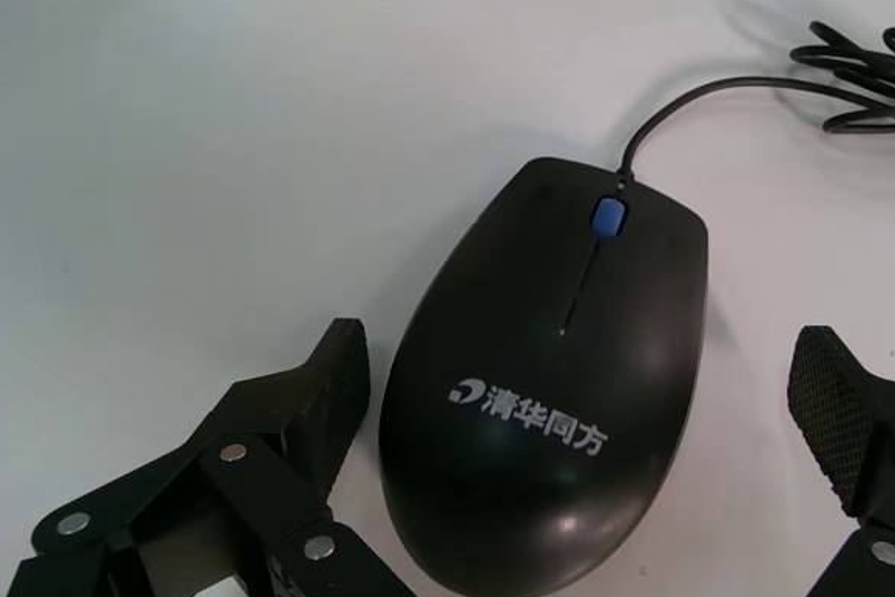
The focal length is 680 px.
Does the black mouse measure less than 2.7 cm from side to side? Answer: Nope.
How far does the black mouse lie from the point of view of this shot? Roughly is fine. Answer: 14 cm.
